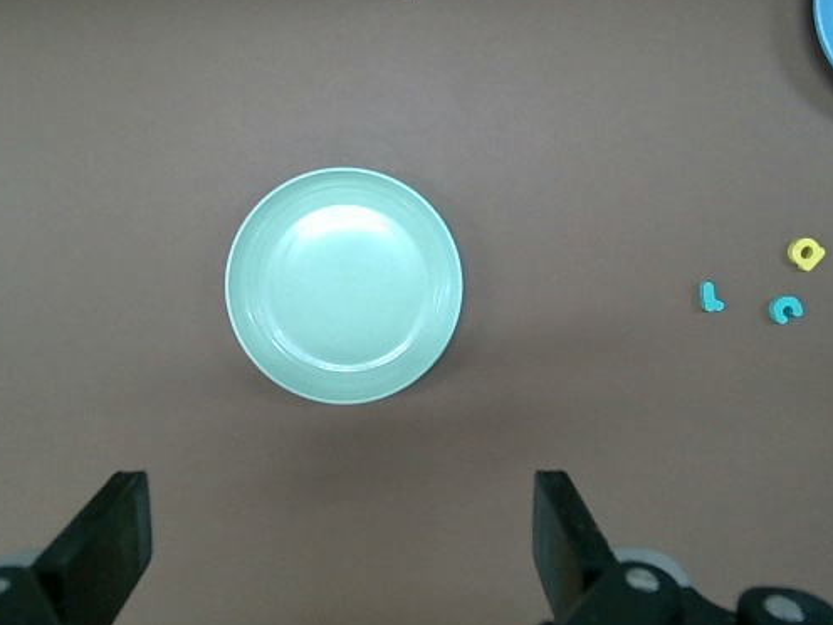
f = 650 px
[request] left or right of the gripper, the green plate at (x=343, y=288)? Tell me briefly.
[reply] Left, no doubt.
[request] Tell me the along-axis distance from the gripper's tips to the green plate. Roughly is fine. Tell me briefly.
[reply] 40 cm or so.
